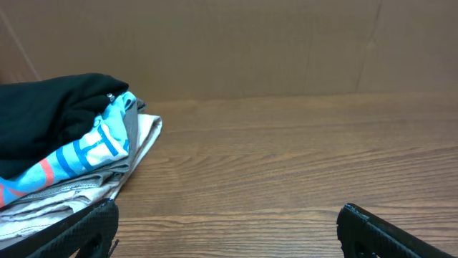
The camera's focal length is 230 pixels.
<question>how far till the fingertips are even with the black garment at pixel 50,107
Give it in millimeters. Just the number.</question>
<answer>198</answer>
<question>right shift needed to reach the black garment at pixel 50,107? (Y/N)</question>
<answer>N</answer>
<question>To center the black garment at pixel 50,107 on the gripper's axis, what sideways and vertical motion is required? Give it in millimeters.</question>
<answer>223 to the left, 29 down</answer>
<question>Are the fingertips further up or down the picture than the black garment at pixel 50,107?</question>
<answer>down</answer>
